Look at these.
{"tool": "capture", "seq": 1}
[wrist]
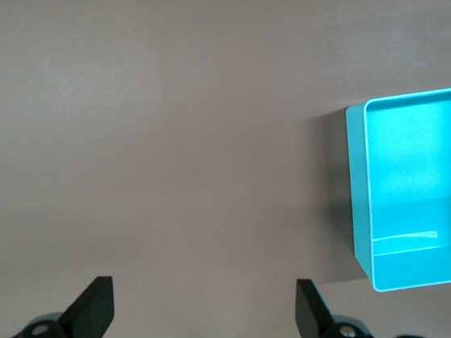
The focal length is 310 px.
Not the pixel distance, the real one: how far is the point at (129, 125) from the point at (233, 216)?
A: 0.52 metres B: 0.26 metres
B
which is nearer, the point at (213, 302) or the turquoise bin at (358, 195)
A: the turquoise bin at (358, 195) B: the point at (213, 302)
A
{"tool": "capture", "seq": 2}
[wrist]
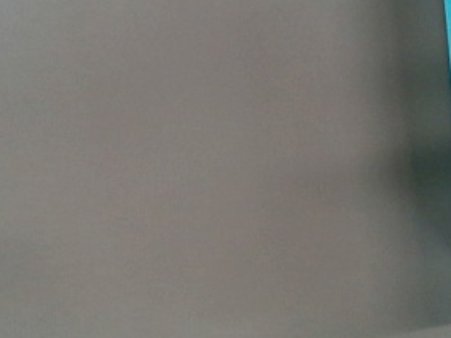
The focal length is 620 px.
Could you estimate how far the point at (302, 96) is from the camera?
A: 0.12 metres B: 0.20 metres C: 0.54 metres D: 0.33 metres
C
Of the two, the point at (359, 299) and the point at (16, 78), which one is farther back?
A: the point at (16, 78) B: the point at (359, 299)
B
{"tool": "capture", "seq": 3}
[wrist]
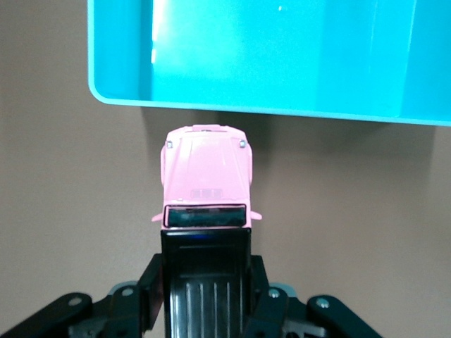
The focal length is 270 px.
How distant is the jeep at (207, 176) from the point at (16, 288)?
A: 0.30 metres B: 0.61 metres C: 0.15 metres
A
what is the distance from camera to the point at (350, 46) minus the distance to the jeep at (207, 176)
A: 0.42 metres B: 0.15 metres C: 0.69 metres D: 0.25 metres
B
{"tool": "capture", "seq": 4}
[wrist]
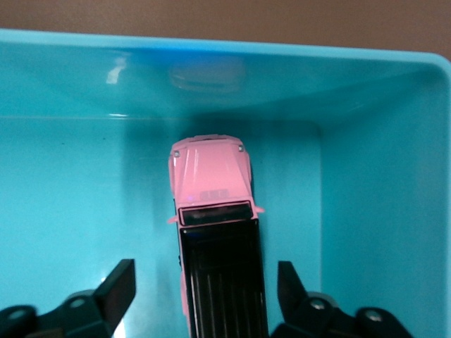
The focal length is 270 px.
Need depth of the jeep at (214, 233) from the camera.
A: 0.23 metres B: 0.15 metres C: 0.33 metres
B
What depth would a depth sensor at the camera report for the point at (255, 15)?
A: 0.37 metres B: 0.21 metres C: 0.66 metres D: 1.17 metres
B
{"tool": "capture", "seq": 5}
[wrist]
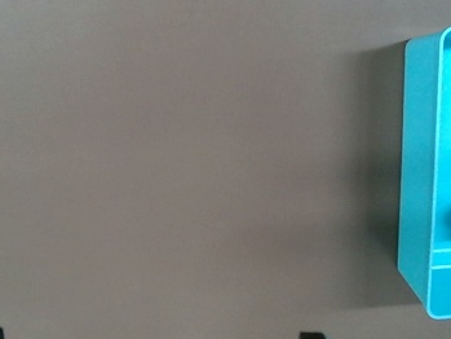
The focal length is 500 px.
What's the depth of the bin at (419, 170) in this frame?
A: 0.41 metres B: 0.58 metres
B
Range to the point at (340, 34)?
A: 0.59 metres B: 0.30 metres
A
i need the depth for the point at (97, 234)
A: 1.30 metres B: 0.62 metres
B
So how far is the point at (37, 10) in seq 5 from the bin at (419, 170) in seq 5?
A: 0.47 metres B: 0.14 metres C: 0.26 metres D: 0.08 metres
A
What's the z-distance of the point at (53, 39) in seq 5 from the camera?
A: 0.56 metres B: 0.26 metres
A
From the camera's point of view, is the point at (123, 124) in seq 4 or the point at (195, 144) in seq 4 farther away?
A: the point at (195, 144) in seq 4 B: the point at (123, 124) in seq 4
B
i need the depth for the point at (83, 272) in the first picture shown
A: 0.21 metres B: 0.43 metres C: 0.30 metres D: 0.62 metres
D
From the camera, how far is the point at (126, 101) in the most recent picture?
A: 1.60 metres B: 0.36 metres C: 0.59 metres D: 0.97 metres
C
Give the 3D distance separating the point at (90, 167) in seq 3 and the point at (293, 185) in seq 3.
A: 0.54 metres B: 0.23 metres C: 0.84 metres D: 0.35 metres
B
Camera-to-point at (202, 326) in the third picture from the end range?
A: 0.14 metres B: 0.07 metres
A
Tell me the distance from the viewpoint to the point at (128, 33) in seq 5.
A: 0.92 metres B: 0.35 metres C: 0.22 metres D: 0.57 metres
D
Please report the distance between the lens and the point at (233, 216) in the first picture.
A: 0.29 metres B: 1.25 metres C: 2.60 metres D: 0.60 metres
D
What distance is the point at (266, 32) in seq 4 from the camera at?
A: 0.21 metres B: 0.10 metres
A
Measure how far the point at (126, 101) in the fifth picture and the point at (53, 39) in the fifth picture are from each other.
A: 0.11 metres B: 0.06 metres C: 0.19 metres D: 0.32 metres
A
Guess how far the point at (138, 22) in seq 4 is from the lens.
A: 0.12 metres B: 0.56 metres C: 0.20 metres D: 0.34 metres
C
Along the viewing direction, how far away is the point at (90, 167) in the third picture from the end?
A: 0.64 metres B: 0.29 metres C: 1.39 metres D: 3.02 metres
B
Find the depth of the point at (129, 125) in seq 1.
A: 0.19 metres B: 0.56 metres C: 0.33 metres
B
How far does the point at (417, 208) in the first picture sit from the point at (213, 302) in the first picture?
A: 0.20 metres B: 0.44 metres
B
